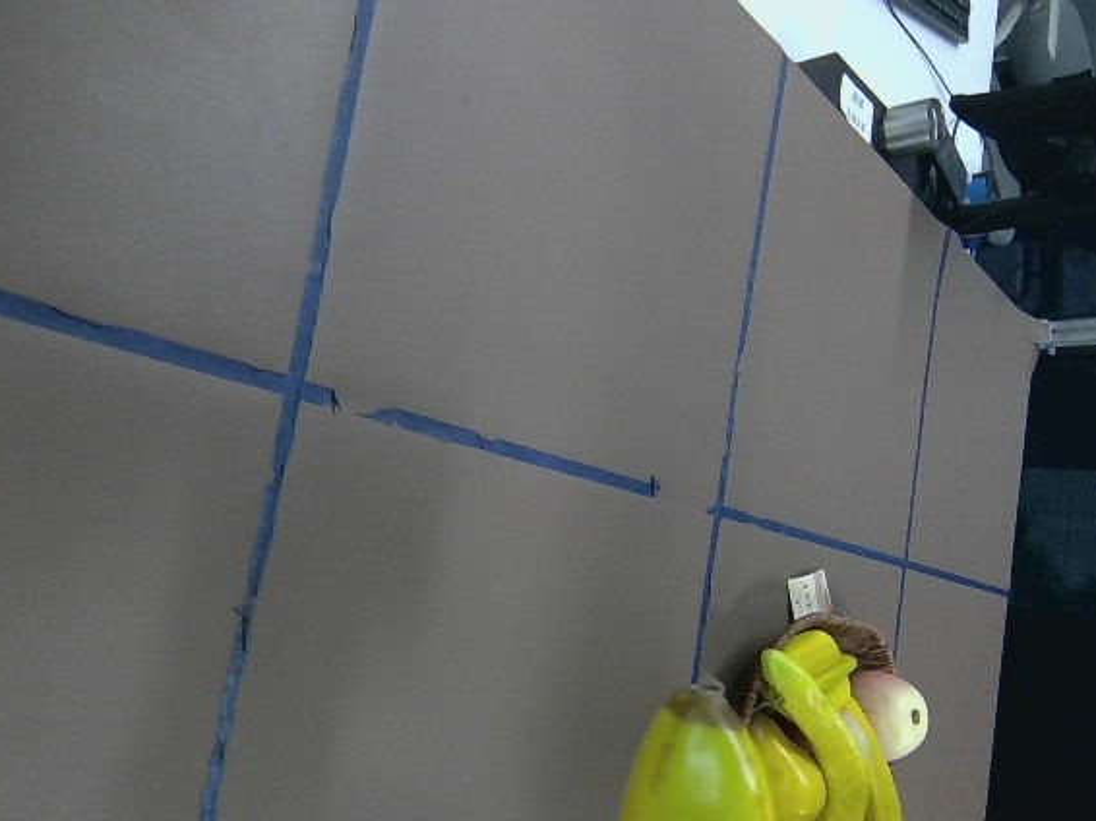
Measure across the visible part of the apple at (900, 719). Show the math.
True size: about 7.5 cm
Edges: (874, 670), (915, 746)
Size in pixels = sqrt((915 - 874)^2 + (746 - 670)^2) = 86 px
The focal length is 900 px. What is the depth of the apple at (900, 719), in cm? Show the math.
Depth = focal length * true size / size in pixels = 900 * 7.5 / 86 = 78.5 cm
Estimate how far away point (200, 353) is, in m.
0.401
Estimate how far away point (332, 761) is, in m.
0.461
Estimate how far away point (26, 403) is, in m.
0.350
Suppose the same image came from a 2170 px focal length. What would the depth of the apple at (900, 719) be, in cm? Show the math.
Depth = focal length * true size / size in pixels = 2170 * 7.5 / 86 = 189.2 cm
